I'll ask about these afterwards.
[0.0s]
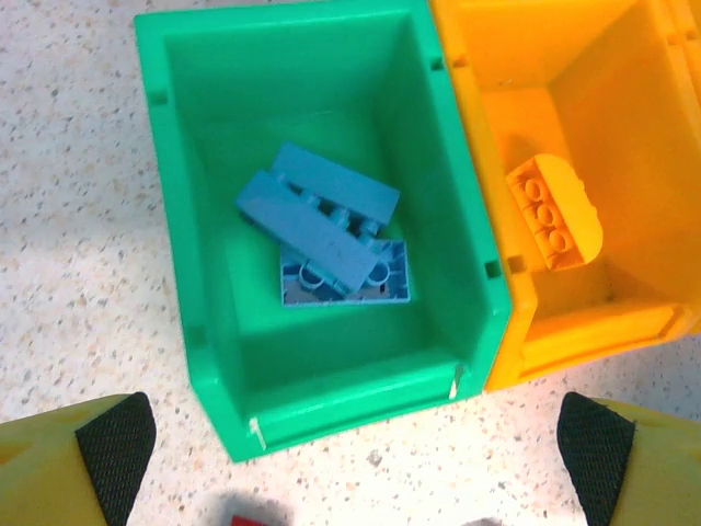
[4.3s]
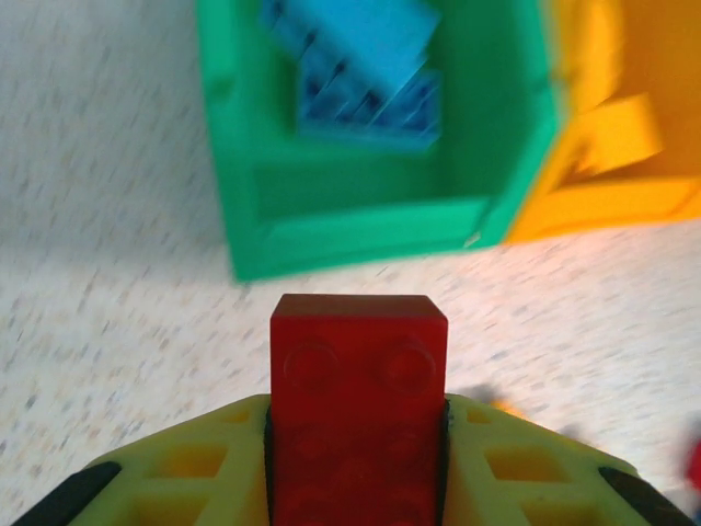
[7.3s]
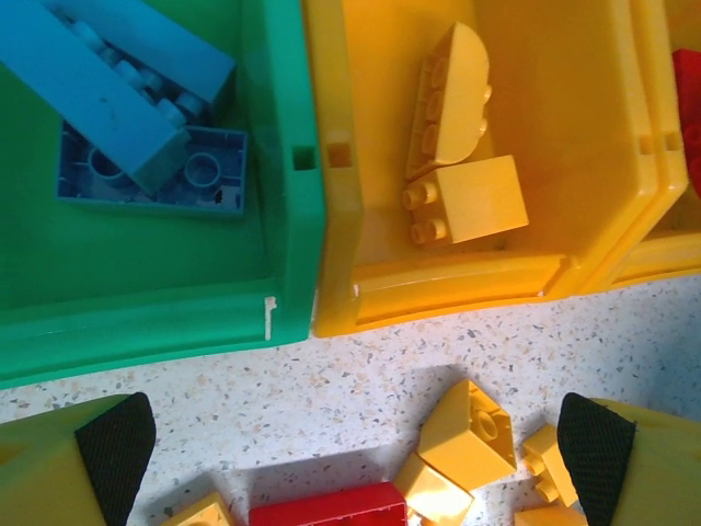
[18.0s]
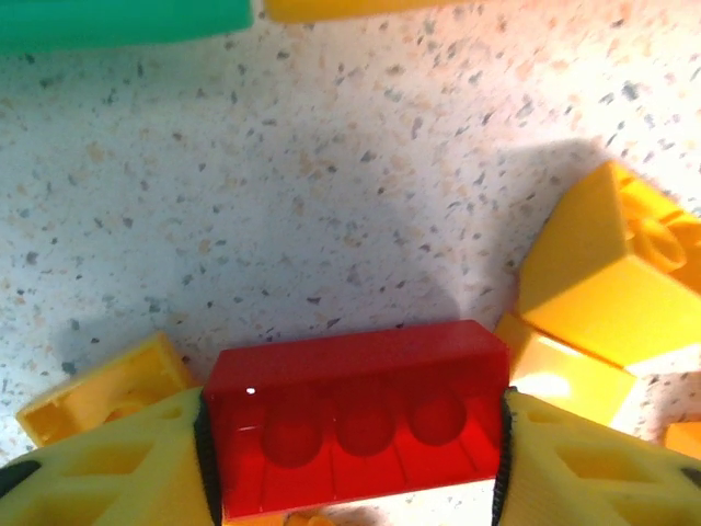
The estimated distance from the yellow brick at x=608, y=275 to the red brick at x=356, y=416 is 6 centimetres.
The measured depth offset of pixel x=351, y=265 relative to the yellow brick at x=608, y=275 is 2 centimetres.
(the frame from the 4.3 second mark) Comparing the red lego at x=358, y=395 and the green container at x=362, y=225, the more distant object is the green container.
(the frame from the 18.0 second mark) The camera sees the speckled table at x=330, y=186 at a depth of 10 centimetres.
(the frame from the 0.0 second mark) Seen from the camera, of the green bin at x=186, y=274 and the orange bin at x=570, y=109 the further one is the orange bin.
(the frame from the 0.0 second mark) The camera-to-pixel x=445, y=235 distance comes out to 19 centimetres.
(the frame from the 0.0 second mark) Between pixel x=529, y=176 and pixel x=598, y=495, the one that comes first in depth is pixel x=598, y=495.
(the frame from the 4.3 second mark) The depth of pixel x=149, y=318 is 18 centimetres.
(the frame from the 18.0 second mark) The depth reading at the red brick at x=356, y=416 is 8 centimetres.
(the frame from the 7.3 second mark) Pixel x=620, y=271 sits 18 centimetres from the camera.
